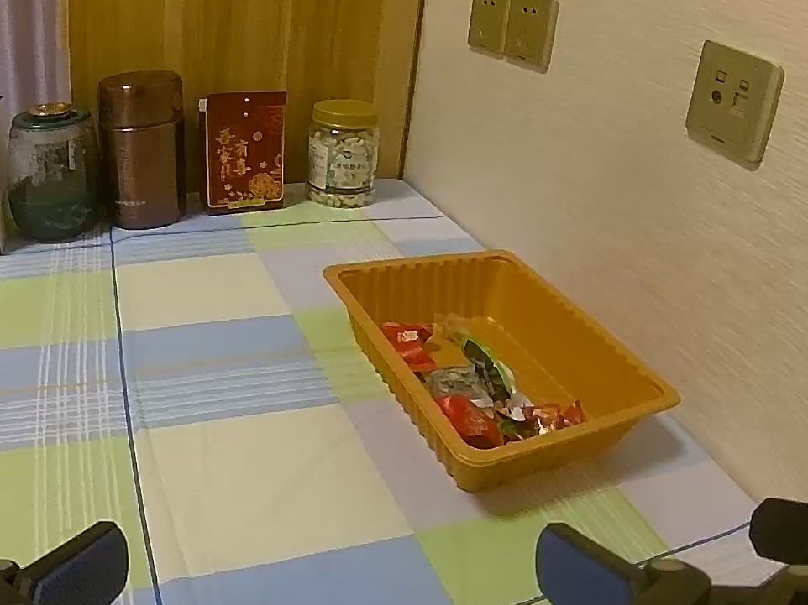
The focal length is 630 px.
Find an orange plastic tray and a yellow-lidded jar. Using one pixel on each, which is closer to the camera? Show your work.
Orange plastic tray: pixel (590, 349), depth: about 52.3 cm
Yellow-lidded jar: pixel (343, 153), depth: about 81.1 cm
Compare the depths: 52.3 < 81.1
Answer: orange plastic tray
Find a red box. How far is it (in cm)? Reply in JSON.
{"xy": [247, 152], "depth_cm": 76.9}
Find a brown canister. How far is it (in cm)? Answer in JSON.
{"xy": [142, 152], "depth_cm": 71.6}
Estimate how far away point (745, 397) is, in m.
0.445
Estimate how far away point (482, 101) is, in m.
0.736
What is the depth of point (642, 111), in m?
0.498
